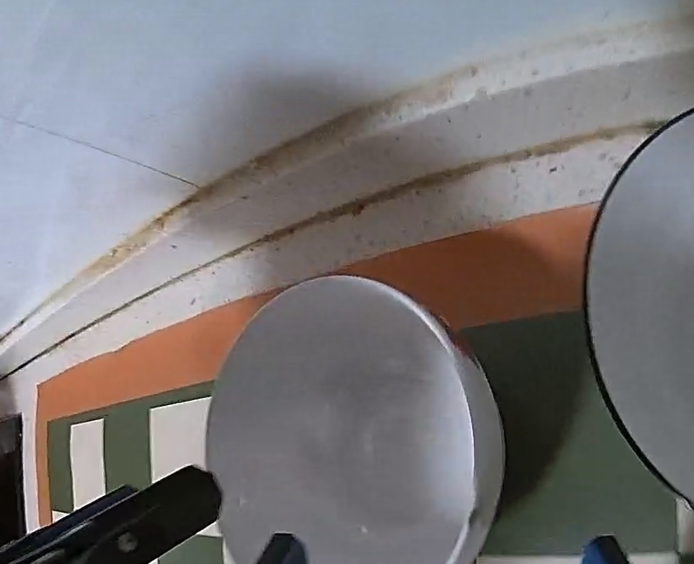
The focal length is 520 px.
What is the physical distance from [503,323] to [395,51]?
4.04 inches

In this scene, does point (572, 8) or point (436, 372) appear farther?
point (436, 372)

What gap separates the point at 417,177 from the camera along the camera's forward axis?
0.694 feet

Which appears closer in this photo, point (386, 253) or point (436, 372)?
point (436, 372)

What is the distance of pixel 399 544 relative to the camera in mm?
183

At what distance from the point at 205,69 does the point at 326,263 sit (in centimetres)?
11.0

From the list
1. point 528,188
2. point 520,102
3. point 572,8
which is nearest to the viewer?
point 572,8

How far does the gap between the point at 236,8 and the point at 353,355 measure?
0.135 meters

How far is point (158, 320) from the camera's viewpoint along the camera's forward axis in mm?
327

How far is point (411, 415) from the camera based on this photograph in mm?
197

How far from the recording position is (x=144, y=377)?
328 millimetres

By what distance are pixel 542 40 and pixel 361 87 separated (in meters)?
0.063

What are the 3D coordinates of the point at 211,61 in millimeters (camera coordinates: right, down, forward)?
(-46, -74, 159)

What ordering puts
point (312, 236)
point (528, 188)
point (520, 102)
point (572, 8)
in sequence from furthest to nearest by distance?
point (312, 236) > point (528, 188) > point (520, 102) > point (572, 8)

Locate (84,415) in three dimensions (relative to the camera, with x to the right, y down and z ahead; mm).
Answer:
(-219, 94, 383)

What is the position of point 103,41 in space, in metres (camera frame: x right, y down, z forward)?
(-0.078, -0.079, 0.140)

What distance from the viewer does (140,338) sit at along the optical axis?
0.340 m

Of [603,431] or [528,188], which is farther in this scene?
[528,188]

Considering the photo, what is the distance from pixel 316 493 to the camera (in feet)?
0.675

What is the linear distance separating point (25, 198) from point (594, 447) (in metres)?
0.266

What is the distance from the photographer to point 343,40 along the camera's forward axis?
0.507 feet

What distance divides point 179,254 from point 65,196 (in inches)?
3.08

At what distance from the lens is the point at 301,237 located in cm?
25.6
